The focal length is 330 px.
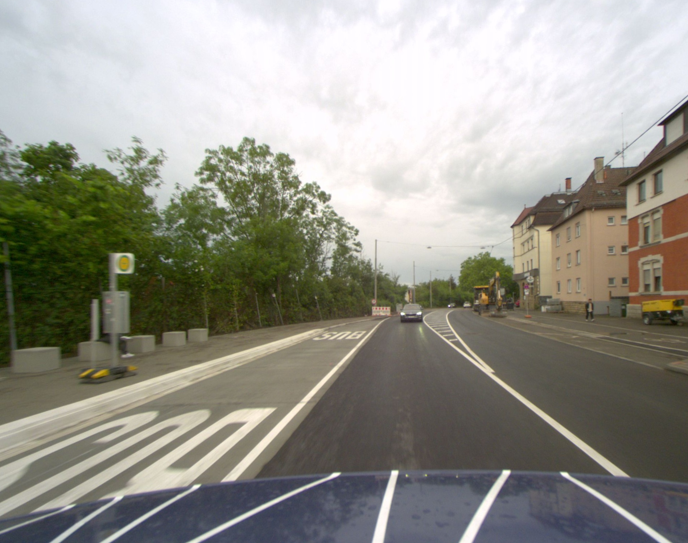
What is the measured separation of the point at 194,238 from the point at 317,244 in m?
20.2

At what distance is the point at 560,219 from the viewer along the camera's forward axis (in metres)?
35.8

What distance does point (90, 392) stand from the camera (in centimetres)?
666

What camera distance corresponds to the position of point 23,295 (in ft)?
32.8

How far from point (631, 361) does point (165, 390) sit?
10.9m

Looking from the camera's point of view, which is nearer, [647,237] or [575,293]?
[647,237]

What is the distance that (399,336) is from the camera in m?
15.9

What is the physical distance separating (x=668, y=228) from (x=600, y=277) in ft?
37.3

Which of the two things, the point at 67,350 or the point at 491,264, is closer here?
the point at 67,350

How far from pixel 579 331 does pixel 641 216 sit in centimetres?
1188

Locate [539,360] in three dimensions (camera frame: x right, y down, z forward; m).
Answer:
(5.22, 2.36, 7.90)

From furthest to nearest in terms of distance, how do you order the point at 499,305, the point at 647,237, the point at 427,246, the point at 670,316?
1. the point at 427,246
2. the point at 499,305
3. the point at 647,237
4. the point at 670,316

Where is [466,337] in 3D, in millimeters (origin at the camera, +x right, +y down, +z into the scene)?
(5460, 2881, 13662)

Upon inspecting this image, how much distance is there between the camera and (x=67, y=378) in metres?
8.13

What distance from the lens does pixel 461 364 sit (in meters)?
7.89

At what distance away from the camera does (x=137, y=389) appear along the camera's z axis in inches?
271

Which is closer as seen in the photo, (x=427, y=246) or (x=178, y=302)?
(x=178, y=302)

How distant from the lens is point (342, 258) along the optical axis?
4155cm

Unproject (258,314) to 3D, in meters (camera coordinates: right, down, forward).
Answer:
(-5.09, 2.77, 21.49)

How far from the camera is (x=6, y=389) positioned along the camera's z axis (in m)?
7.27

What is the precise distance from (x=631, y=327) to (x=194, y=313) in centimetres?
2186

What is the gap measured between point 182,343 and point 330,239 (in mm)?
25508

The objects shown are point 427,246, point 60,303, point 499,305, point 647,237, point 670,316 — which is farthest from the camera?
point 427,246
